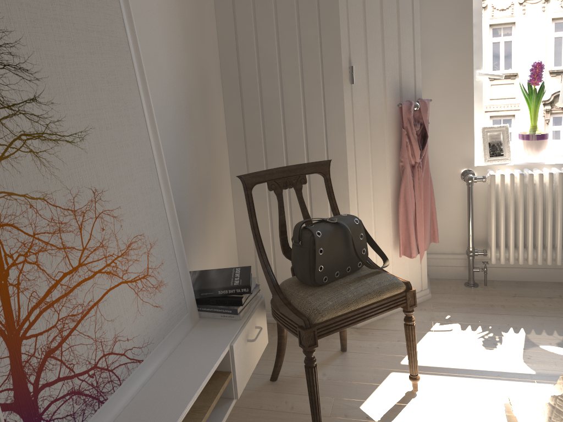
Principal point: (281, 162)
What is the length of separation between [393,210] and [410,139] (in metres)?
0.38

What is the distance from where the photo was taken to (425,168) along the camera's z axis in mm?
2599

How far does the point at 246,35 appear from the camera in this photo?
2362 mm

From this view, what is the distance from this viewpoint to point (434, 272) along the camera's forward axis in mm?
2971

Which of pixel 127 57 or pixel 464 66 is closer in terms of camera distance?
pixel 127 57

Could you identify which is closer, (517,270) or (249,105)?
(249,105)

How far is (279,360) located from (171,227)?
81cm

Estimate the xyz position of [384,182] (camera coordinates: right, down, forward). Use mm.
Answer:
(524, 102, 2478)

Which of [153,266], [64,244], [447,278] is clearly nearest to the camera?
[64,244]

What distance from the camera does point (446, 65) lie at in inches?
109

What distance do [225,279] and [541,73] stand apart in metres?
2.14

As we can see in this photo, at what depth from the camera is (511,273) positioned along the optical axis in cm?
286

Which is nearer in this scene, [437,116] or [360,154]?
[360,154]

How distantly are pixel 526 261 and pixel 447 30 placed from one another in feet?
4.64

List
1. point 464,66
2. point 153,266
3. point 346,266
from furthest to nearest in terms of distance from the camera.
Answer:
point 464,66, point 346,266, point 153,266

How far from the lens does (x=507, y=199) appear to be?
273 centimetres

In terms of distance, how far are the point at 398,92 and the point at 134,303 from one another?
167cm

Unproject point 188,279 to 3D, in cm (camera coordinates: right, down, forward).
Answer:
(-32, 41, 169)

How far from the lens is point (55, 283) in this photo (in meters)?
1.11

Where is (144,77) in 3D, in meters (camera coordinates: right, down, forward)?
(-0.45, -0.28, 1.60)

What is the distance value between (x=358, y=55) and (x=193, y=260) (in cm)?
121

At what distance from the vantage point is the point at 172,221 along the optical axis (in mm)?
1651

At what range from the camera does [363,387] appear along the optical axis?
78.2 inches
